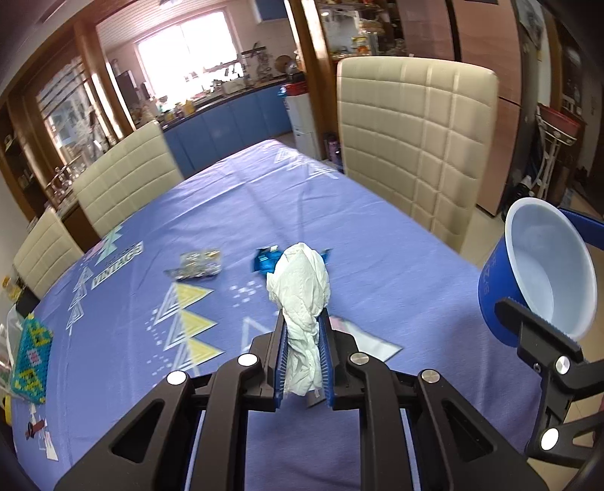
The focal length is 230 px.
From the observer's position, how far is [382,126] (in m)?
0.43

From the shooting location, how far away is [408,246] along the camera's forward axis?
242 millimetres

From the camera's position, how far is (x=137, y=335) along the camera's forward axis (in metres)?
0.24

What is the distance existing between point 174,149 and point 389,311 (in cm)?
308.4

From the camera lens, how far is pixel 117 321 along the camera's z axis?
0.26 metres

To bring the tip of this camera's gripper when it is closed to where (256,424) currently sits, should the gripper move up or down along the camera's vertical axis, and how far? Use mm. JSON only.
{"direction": "down", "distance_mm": 104}

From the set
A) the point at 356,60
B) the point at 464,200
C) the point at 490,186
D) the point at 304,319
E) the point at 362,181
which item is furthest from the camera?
the point at 490,186

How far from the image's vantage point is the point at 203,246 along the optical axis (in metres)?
0.32

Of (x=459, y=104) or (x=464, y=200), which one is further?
(x=464, y=200)

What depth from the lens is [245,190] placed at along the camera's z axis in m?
0.40

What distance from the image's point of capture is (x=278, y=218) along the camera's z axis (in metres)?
0.33

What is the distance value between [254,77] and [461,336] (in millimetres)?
3678

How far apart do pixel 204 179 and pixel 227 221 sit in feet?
0.75

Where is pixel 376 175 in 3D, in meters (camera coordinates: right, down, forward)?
(0.185, -0.202, 0.528)

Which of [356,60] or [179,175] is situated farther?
[179,175]

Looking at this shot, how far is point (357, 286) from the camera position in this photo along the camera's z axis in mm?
225

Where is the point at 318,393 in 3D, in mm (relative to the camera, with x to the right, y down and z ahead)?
(14, 110, 163)

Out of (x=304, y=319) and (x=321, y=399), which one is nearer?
(x=304, y=319)

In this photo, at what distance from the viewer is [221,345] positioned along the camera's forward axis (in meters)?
0.21

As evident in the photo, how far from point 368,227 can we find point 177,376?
25.7 cm

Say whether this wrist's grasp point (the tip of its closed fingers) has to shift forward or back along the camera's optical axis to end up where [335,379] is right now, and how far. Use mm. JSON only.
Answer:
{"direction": "back", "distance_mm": 59}

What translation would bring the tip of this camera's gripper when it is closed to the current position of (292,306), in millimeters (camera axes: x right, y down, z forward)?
(-4, -12, -25)

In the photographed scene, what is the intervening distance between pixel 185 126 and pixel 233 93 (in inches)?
34.44

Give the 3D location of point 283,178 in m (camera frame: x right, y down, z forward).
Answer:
(-0.034, -0.141, 0.400)

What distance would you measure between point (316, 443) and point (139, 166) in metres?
0.81

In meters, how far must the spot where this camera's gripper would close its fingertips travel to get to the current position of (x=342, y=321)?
0.09

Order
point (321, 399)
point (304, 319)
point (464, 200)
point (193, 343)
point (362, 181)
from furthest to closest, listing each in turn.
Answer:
point (362, 181)
point (464, 200)
point (193, 343)
point (321, 399)
point (304, 319)
